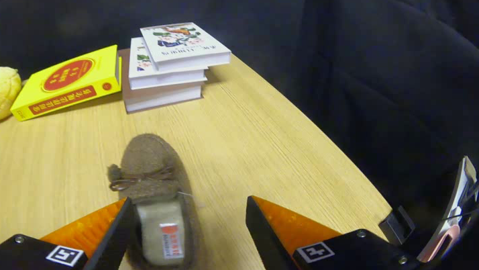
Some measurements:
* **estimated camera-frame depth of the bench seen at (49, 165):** 25.7 centimeters
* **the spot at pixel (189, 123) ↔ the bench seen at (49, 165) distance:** 26.6 centimeters
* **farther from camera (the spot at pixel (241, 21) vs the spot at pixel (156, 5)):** the spot at pixel (241, 21)
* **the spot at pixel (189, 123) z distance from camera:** 38.9 centimeters
